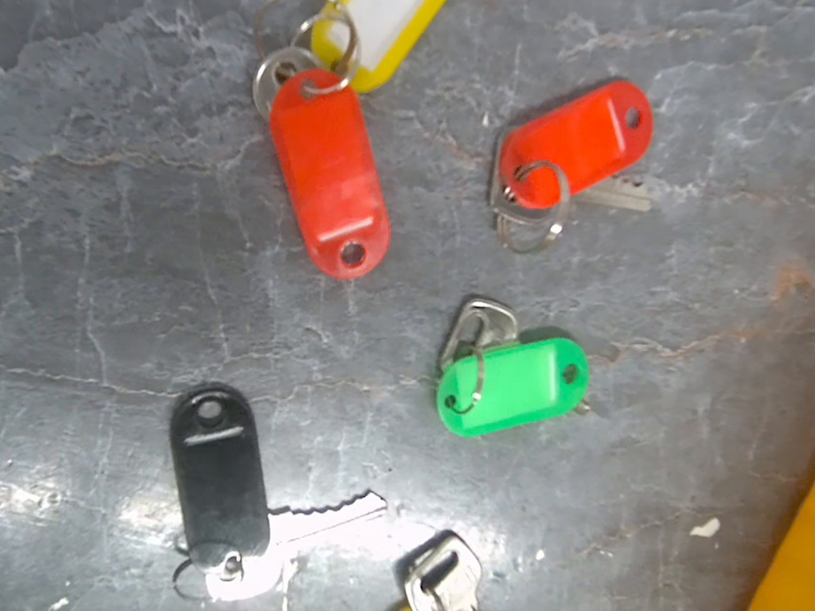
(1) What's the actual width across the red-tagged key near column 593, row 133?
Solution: Roughly 22 millimeters
